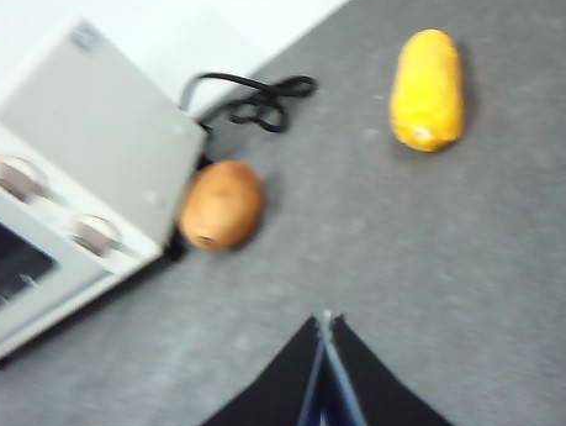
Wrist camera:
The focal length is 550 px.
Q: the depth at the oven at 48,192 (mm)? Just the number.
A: 488
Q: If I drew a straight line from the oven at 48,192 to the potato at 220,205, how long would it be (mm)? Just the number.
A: 148
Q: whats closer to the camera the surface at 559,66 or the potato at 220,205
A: surface at 559,66
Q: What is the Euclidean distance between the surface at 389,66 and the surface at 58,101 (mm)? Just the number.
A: 302
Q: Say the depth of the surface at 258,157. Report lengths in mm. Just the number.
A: 600
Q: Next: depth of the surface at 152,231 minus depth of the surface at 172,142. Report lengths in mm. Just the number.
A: -85
